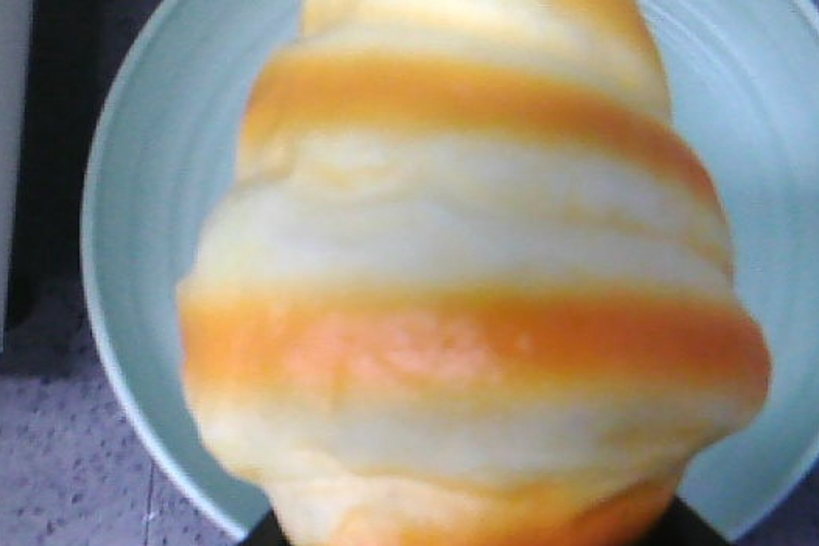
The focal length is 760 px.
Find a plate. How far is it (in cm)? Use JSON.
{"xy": [769, 98], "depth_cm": 20.4}
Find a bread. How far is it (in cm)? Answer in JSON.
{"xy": [472, 339], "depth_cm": 7.2}
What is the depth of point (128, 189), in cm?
19.6
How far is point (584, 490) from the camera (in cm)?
7.9
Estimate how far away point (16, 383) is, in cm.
21.6
